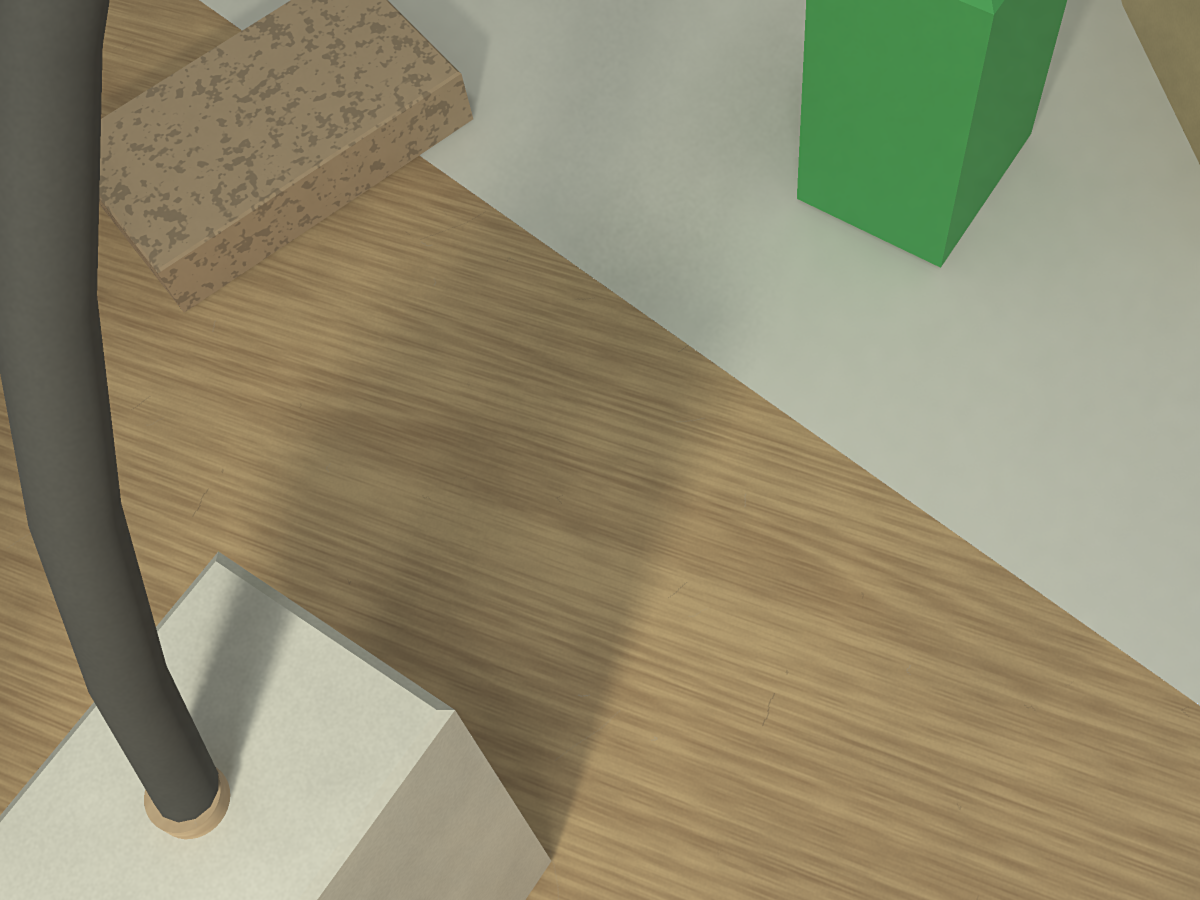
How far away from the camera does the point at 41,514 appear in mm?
174

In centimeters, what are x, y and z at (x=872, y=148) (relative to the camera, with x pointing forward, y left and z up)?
(41.2, -7.8, 8.6)

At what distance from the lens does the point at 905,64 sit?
0.375 meters

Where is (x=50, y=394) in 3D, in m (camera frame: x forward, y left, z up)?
(0.160, 0.061, 0.006)

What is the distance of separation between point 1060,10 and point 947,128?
55 mm

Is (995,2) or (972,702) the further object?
(972,702)

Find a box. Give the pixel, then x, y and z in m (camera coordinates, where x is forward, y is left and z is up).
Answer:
(271, 137), at (0.458, 0.104, 0.099)

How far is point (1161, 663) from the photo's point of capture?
38.1 cm

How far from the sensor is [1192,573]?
1.283 ft

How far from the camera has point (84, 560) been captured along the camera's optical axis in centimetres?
18.0

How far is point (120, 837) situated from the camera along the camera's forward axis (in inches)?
9.57

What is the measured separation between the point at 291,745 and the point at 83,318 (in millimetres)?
112

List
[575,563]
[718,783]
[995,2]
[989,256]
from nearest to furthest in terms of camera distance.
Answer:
[995,2] < [718,783] < [575,563] < [989,256]

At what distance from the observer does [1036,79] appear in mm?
423

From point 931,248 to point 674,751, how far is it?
170mm

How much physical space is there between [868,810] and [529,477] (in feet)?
0.439

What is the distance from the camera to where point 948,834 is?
14.44 inches

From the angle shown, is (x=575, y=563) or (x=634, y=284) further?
(x=634, y=284)
